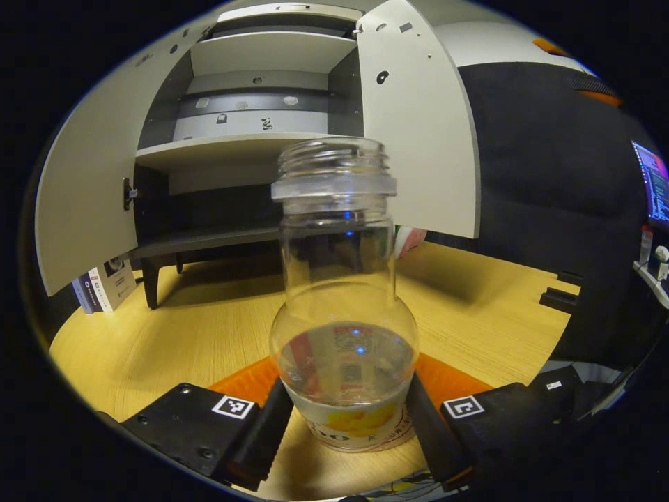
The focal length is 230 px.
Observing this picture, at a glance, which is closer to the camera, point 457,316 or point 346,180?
point 346,180

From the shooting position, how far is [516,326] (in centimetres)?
24.6

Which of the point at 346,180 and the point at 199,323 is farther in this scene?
the point at 199,323

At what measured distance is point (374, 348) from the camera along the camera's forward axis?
7.8 centimetres

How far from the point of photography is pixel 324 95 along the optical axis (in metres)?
0.598

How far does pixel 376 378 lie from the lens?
0.255ft

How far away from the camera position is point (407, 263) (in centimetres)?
58.6

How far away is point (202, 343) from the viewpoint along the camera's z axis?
0.257 m

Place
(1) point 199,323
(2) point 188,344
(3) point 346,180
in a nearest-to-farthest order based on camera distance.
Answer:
(3) point 346,180 → (2) point 188,344 → (1) point 199,323

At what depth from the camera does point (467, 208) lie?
0.229 metres

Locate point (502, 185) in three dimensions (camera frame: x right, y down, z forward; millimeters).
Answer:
(657, -302, 658)

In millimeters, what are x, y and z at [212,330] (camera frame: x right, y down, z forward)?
(-193, 139, 290)

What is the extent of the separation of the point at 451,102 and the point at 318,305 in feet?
1.054

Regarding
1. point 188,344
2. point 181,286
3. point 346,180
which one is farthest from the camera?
point 181,286

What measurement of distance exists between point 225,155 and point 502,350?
0.632 meters

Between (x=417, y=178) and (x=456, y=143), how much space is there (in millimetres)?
92

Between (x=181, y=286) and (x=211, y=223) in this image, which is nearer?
(x=181, y=286)

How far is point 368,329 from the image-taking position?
77mm

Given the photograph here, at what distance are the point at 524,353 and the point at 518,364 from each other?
3.1cm

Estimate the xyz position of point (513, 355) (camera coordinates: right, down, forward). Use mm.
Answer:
(235, 158, 192)

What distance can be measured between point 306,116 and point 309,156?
0.710 metres

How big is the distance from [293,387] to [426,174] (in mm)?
316

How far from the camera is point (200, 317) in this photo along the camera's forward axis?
322mm
